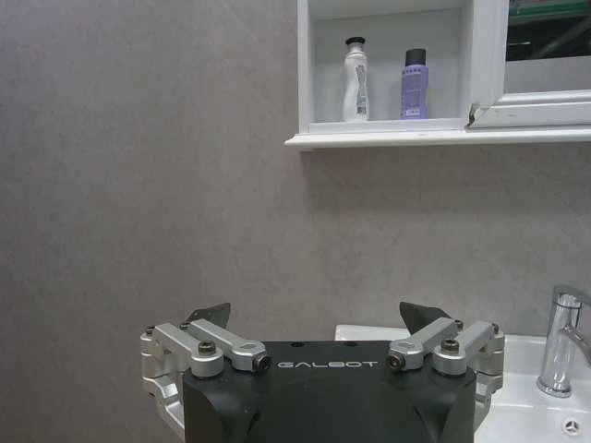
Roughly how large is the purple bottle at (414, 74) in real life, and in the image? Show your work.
True span ≈ 11.3 cm
Opposite edges: (413, 118), (415, 49)
Span in the image = √((415 - 413)² + (118 - 49)²) = 69 px
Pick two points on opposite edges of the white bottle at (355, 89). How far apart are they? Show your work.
True span ≈ 14.3 cm
Opposite edges: (355, 37), (355, 121)
Span in the image = 121 - 37 = 84 px
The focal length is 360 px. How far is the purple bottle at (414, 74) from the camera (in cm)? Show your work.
Depth = focal length × true span / span in the image = 360 × 11.3 / 69 = 59.0 cm
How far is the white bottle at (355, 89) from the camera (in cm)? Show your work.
Depth = focal length × true span / span in the image = 360 × 14.3 / 84 = 61.3 cm
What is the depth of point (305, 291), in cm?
76.3
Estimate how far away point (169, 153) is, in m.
0.78
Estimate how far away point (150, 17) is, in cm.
74.1
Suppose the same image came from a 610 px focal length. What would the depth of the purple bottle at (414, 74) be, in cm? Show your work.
Depth = focal length × true span / span in the image = 610 × 11.3 / 69 = 99.9 cm
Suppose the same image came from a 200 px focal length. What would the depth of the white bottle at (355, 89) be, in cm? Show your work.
Depth = focal length × true span / span in the image = 200 × 14.3 / 84 = 34.0 cm
